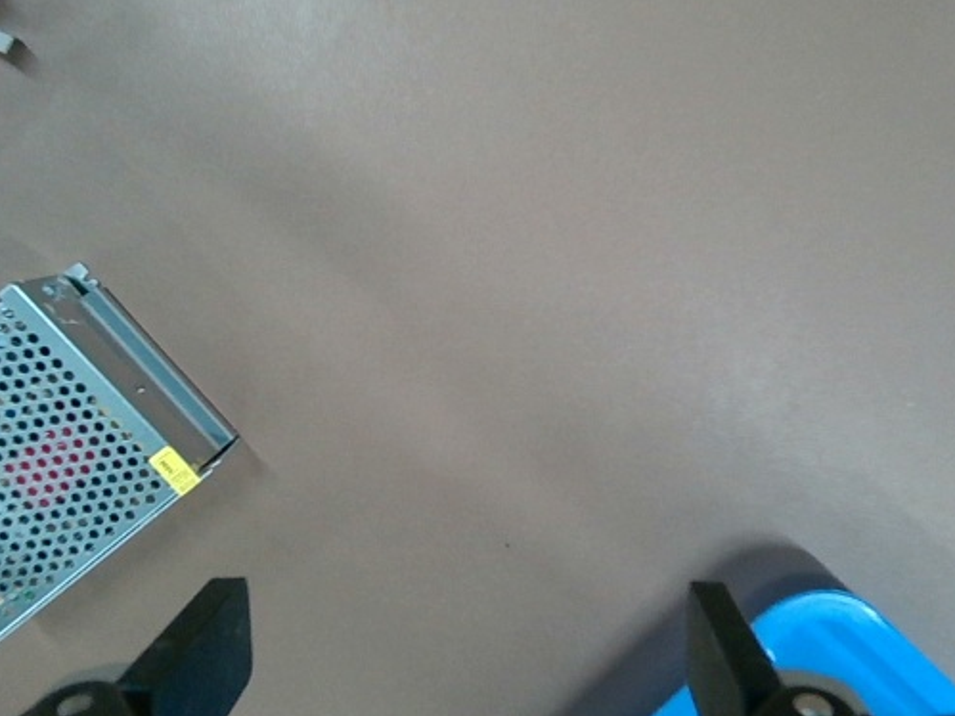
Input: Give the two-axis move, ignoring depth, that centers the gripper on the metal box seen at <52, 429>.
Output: left 16.5 centimeters, then up 1.9 centimeters
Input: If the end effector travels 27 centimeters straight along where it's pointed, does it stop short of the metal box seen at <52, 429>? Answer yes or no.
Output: no
